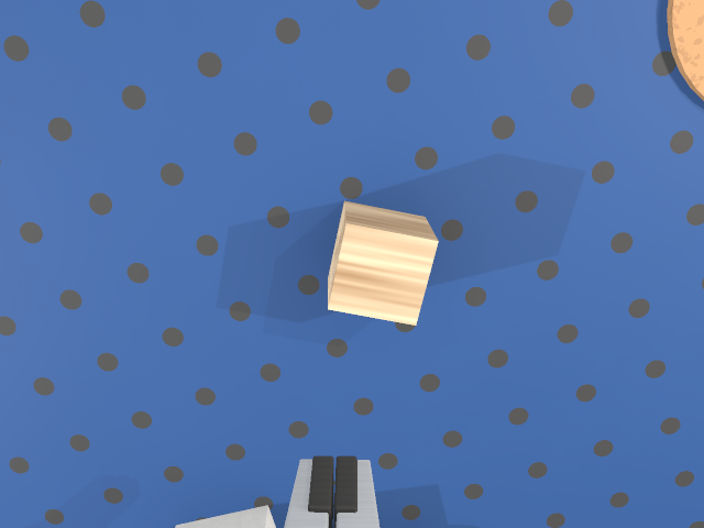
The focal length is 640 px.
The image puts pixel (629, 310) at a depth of 11.1 inches.
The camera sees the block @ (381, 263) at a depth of 9.2 inches.
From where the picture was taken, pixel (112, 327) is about 10.9 inches away.
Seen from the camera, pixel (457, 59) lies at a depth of 9.6 inches.
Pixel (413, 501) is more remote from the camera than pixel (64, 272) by 1.8 inches.
